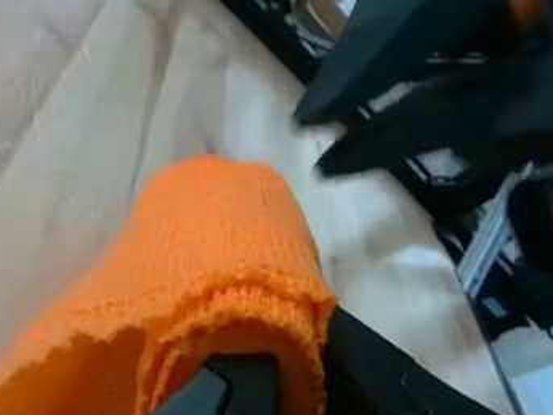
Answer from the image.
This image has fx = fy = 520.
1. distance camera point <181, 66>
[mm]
250
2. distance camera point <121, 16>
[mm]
228
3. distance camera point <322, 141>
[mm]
354
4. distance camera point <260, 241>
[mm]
92
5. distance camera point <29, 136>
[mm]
148
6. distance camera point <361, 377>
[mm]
69
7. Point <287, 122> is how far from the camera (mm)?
325
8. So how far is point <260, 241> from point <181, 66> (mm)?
180
